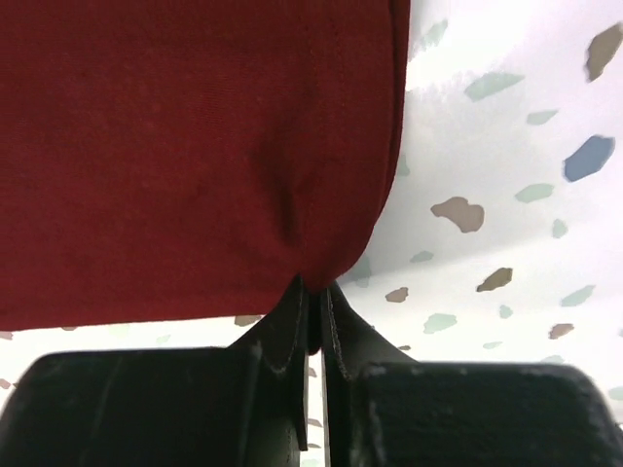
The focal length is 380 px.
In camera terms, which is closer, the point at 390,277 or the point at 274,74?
the point at 274,74

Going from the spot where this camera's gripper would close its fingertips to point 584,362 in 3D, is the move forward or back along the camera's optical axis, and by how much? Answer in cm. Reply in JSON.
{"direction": "forward", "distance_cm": 2.6}

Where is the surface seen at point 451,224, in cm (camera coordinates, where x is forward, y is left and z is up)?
(13.4, -4.6, 0.5)

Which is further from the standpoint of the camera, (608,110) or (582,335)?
(582,335)

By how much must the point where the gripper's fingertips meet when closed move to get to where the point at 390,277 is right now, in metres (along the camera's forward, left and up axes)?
(0.002, -0.030, 0.003)

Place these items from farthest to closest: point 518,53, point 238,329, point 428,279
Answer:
1. point 238,329
2. point 428,279
3. point 518,53

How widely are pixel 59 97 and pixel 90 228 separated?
48mm

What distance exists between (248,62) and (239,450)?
98 millimetres

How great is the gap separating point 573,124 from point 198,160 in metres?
0.114

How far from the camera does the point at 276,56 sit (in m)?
0.103

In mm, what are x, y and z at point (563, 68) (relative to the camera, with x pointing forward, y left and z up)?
(103, -66, 47)

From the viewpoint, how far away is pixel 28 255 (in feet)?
0.488

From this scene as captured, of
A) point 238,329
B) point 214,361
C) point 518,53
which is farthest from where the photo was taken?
point 238,329

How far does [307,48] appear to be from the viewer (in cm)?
10.1

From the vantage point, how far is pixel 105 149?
120 millimetres

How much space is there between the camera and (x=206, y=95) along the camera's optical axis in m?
0.109

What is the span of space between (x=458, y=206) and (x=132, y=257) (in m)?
0.121

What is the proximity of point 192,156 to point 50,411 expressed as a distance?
9.9cm

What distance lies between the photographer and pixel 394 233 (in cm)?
13.8

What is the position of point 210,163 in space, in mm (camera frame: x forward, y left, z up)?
(121, 34, 24)

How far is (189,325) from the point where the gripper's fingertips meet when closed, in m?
0.066

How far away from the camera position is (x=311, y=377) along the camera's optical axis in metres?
0.191

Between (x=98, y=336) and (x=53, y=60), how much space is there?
128 millimetres

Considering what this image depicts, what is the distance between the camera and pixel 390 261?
146 millimetres

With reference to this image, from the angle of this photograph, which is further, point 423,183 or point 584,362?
point 584,362

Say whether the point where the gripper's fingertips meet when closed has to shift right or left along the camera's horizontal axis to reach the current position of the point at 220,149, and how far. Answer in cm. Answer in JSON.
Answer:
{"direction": "left", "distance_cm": 2.9}

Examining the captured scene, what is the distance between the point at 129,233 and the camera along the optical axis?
0.458ft
